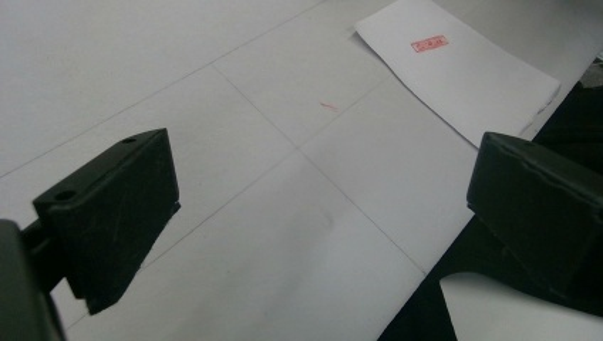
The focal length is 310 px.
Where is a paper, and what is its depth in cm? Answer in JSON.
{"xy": [479, 87], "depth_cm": 24.4}
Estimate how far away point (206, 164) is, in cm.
18.7
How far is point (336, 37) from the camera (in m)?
0.250
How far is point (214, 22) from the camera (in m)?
0.240
